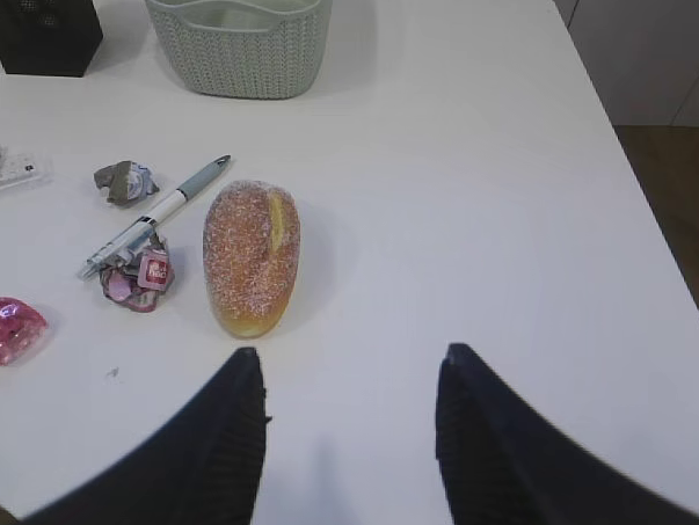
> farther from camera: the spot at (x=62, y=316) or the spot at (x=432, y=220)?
spot at (x=432, y=220)
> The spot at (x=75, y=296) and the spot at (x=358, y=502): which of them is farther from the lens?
spot at (x=75, y=296)
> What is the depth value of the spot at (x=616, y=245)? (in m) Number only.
0.432
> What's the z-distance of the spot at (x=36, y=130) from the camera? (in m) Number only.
0.485
